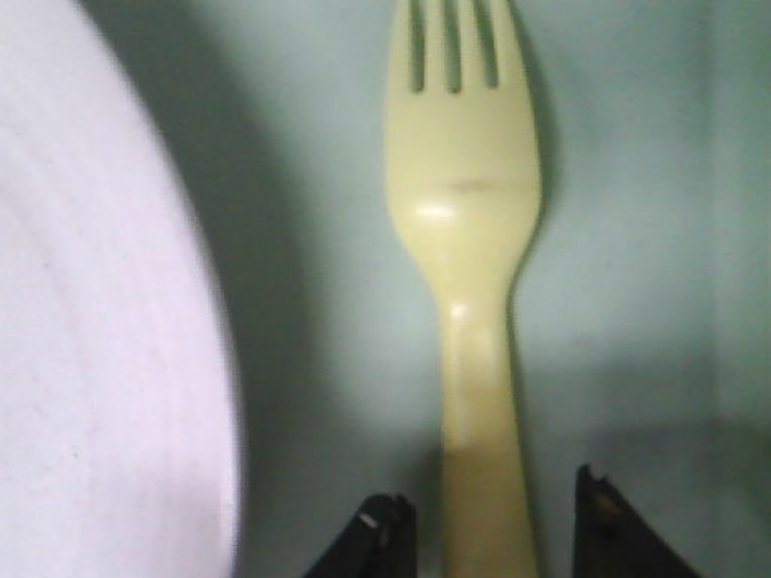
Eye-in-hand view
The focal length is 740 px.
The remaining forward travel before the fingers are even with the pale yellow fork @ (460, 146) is 1 in.
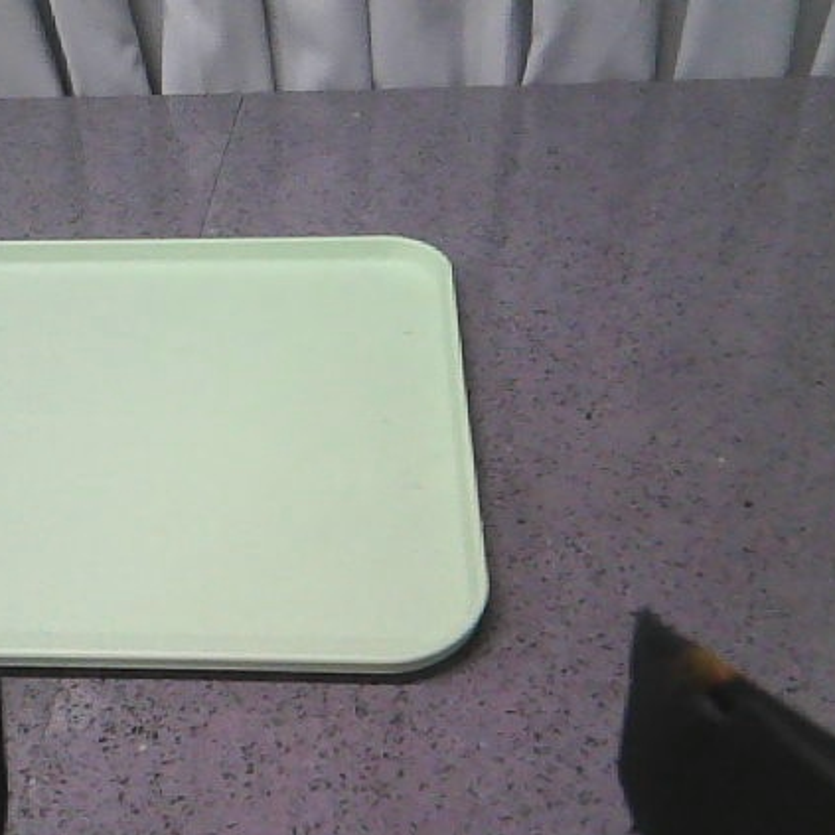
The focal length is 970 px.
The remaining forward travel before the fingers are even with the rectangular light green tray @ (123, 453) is 10 in.
